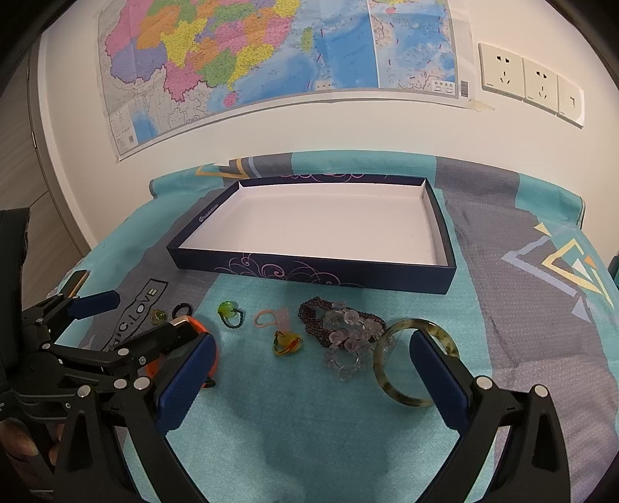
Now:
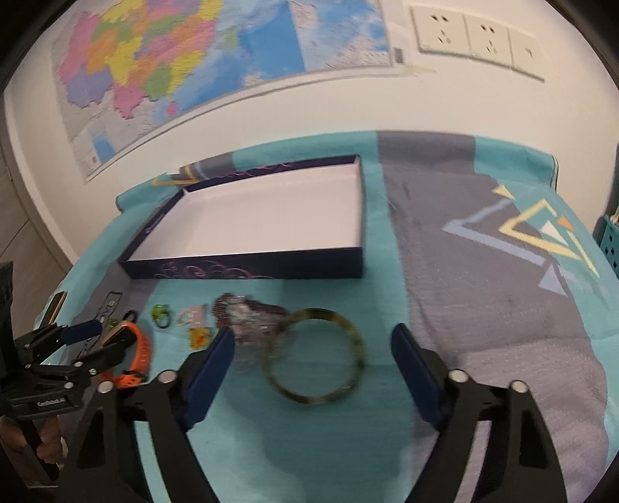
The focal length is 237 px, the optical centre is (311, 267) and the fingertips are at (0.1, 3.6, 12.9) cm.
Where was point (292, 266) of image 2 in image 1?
[385, 277]
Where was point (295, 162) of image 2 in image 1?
[363, 174]
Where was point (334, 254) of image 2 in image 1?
[428, 271]
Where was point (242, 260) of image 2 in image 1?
[333, 266]
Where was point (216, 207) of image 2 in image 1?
[278, 206]
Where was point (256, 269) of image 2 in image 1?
[346, 276]
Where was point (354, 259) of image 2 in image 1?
[445, 277]
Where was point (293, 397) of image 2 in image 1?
[406, 401]
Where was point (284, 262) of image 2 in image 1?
[377, 273]
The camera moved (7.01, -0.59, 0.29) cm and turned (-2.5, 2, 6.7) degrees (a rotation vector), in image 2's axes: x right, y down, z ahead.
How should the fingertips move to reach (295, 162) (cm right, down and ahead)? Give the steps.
Match in image 1: (363, 174)
Lens distortion: too large to triangulate
Depth ≈ 30.4 cm
Right of the camera ≈ -2.2 cm
Down from the camera ≈ -14.5 cm
From the fingertips = (right, down, depth) − fingertips = (-2.2, -14.5, 30.4) − (0.1, 3.6, 12.9) = (-2.3, -18.1, 17.5) cm
Between the fingers? no
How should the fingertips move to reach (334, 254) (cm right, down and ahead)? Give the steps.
Match in image 1: (428, 271)
Lens distortion: too large to triangulate
Depth ≈ 16.8 cm
Right of the camera = (x − centre x) × depth ÷ focal length = (334 − 311) × 16.8 ÷ 237 = 1.6 cm
Down from the camera = (y − centre y) × depth ÷ focal length = (254 − 267) × 16.8 ÷ 237 = -0.9 cm
From the fingertips = (right, down, depth) − fingertips = (1.6, -0.9, 16.8) − (0.1, 3.6, 12.9) = (1.5, -4.5, 3.9) cm
Between the fingers? no
